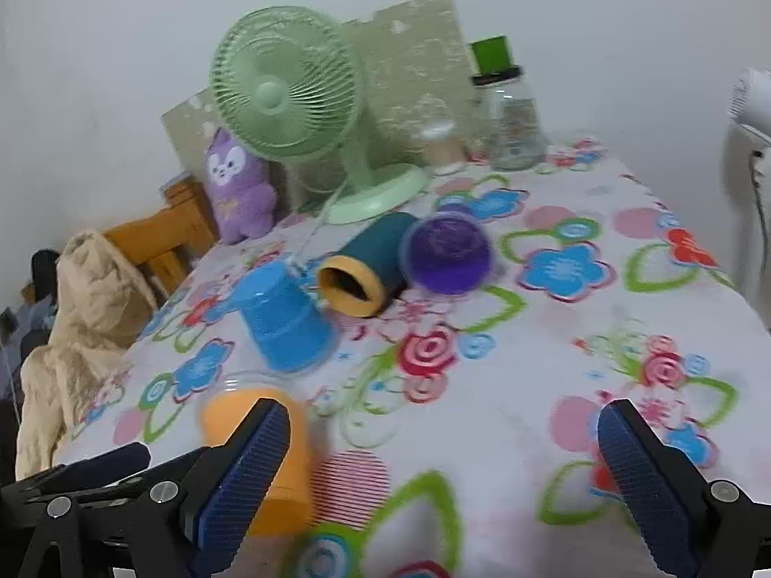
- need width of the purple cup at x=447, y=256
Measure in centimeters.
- 7.6 cm
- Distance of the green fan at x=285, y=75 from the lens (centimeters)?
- 42.5 cm
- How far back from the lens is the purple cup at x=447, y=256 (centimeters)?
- 35.7 cm
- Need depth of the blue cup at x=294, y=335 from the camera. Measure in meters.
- 0.310 m
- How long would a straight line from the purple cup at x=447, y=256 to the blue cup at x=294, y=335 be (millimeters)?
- 144 mm
